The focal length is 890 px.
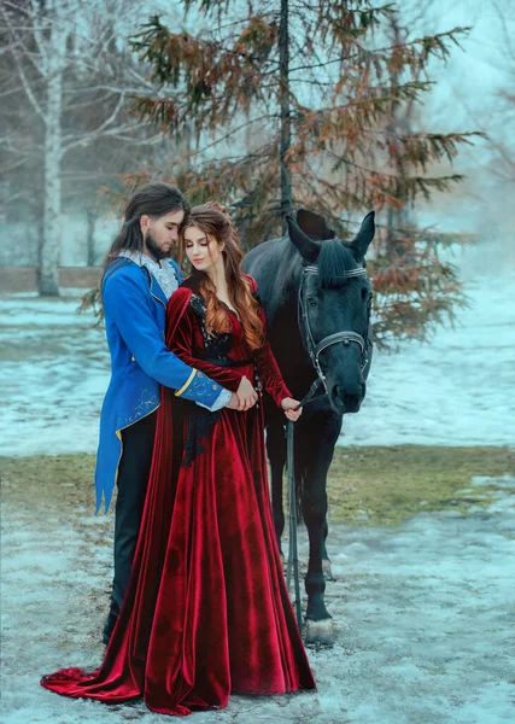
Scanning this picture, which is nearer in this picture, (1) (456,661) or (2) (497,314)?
(1) (456,661)

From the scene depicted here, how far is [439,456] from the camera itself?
8.91m

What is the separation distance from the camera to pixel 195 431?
3229 millimetres

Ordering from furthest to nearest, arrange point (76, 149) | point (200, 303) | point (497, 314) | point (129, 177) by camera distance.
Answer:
1. point (76, 149)
2. point (497, 314)
3. point (129, 177)
4. point (200, 303)

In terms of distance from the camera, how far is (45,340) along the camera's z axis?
49.1 ft

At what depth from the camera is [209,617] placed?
3191 mm

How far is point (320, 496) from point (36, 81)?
54.1ft

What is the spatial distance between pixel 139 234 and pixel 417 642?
2.25m

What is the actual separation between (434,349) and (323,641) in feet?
38.4

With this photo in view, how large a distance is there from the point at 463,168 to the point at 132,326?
20.1m

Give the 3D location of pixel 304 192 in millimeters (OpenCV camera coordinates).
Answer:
(432, -1558, 8203)

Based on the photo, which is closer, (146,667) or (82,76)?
(146,667)

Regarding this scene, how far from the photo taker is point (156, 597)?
327cm

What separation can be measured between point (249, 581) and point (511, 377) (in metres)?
11.3

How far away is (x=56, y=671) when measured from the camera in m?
3.74

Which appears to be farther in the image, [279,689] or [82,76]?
[82,76]

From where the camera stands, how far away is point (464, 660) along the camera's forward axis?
12.8 feet

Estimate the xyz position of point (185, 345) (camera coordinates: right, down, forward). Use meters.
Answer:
(-0.26, -0.06, 3.21)

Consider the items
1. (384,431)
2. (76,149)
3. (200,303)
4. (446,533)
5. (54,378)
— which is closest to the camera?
(200,303)

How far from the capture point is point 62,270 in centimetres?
2223

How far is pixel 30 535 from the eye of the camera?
6.09m

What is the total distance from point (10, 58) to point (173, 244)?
17654mm

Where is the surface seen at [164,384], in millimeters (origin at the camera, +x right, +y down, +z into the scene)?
(-327, 79, 3143)
